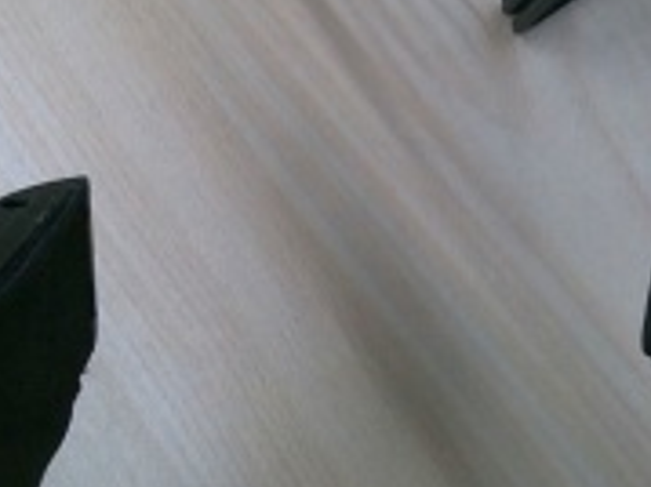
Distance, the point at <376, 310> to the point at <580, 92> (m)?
Approximately 0.065m.
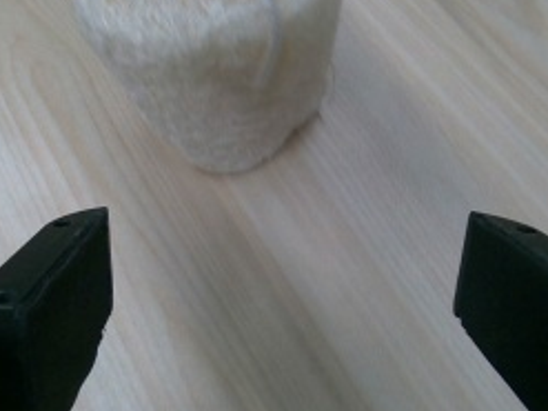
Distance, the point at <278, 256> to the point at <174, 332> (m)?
Approximately 0.042m.
